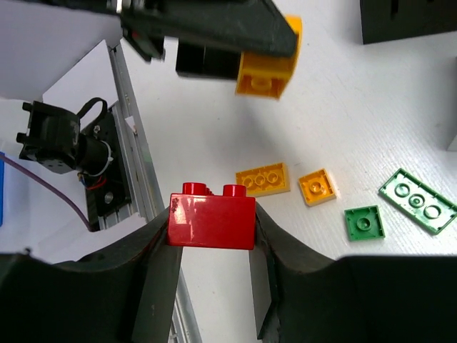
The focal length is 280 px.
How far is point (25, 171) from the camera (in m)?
0.40
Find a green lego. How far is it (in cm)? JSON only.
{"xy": [425, 206], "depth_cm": 26.6}
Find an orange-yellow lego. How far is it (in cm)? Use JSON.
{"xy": [267, 180], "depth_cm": 34.3}
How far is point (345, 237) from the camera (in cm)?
30.2
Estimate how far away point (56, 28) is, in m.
0.58
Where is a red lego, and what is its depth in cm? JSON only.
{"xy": [205, 219], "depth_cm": 10.6}
